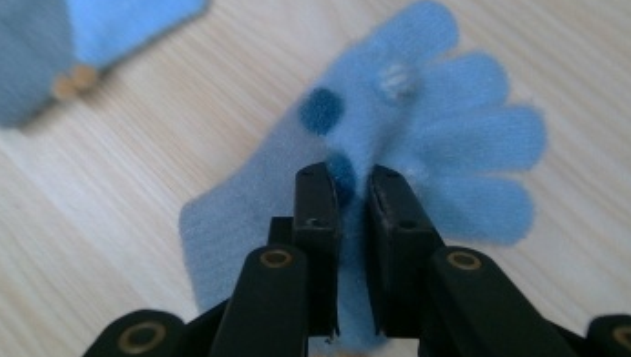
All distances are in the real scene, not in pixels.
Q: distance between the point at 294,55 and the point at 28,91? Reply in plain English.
The actual distance between the point at 294,55 and the point at 28,91 is close to 112 mm.

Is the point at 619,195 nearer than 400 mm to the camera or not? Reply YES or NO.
YES

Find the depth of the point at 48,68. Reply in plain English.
Seen from the camera, the point at 48,68 lies at a depth of 159 mm.

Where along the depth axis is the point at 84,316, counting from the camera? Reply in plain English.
The depth at the point at 84,316 is 162 mm.

